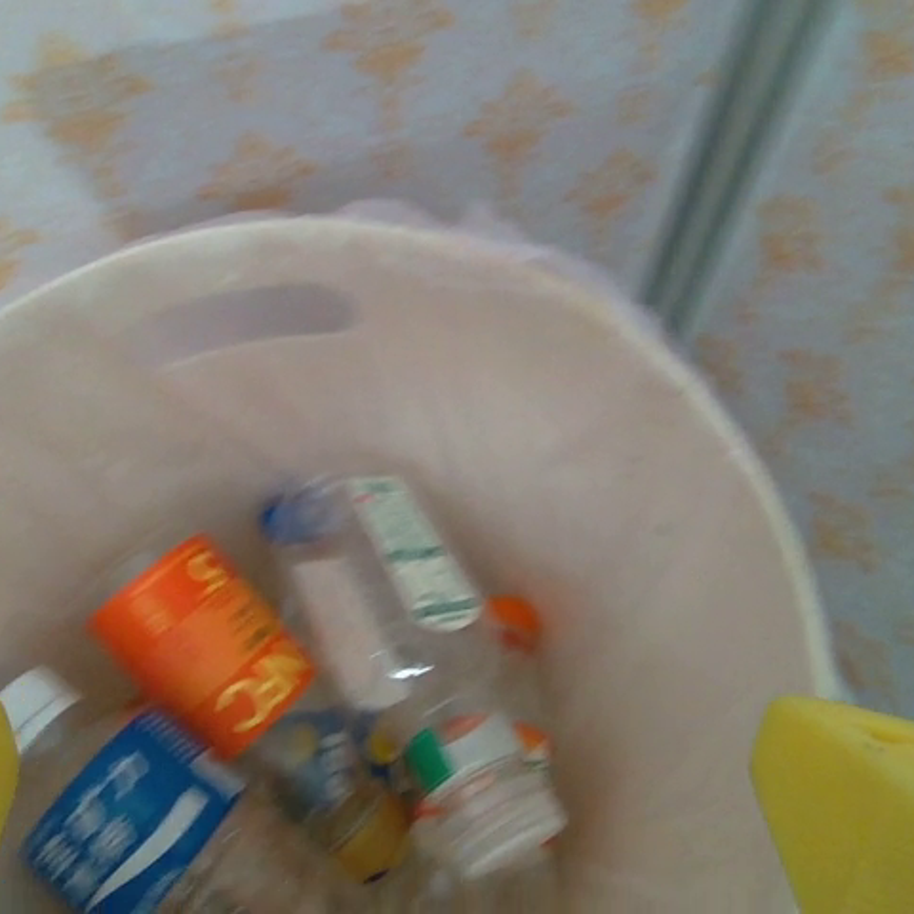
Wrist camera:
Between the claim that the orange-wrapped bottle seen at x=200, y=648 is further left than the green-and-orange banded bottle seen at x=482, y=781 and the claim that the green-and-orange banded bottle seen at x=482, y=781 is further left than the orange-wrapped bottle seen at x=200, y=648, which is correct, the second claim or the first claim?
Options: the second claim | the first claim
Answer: the first claim
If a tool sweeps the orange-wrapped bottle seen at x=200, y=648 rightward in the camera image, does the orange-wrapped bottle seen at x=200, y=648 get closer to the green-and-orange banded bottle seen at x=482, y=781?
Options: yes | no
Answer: yes
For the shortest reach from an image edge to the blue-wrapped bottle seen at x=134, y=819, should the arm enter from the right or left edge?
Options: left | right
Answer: left
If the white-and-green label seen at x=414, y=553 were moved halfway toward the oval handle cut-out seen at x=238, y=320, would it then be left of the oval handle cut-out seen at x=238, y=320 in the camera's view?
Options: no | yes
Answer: no
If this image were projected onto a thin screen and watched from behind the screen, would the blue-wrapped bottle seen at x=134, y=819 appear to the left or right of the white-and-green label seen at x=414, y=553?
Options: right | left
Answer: right
